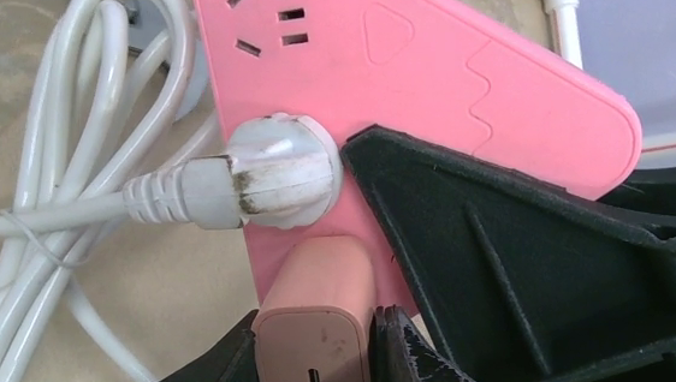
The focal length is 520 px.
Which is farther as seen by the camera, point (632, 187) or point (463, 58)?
point (632, 187)

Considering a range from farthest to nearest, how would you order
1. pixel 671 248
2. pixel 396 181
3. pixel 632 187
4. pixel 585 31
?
pixel 585 31
pixel 632 187
pixel 396 181
pixel 671 248

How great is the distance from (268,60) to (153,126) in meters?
0.042

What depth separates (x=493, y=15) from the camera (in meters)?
0.492

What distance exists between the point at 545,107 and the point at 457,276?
0.161ft

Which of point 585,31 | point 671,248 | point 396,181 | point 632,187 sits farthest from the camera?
point 585,31

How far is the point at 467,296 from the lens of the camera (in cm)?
13.8

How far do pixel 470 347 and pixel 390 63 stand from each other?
80 millimetres

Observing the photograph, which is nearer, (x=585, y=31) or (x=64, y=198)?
(x=64, y=198)

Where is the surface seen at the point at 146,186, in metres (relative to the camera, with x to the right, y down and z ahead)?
(-0.049, -0.001, 0.135)

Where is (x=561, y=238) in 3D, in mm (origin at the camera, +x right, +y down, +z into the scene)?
(56, 12, 127)

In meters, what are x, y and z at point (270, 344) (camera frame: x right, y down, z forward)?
(-0.016, 0.036, 0.119)

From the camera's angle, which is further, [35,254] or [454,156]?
[35,254]

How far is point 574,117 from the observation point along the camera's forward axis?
129 mm

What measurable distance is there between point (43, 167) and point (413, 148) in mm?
106

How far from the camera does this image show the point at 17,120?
9.04 inches

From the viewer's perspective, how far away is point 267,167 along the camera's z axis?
0.132 meters

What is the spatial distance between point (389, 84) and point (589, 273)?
0.232 ft

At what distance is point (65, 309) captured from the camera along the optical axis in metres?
0.233

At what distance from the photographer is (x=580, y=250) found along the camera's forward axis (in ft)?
0.414

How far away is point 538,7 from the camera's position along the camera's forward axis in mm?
548

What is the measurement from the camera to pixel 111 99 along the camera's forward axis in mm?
155

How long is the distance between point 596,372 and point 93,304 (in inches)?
8.45
